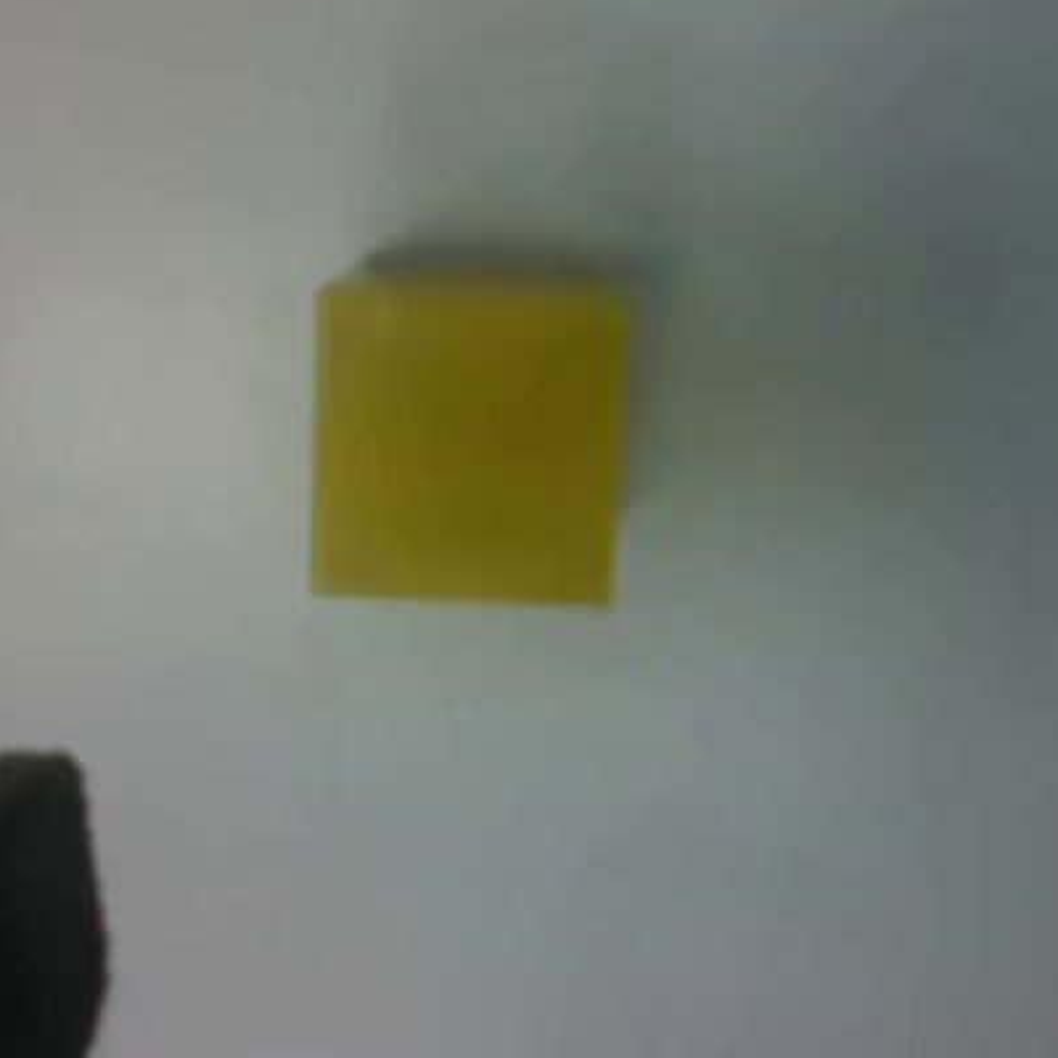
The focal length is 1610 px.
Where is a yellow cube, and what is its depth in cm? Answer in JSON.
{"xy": [469, 437], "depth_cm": 20.8}
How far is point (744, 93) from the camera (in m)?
0.239
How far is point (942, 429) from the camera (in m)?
0.248
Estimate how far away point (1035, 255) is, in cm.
24.4
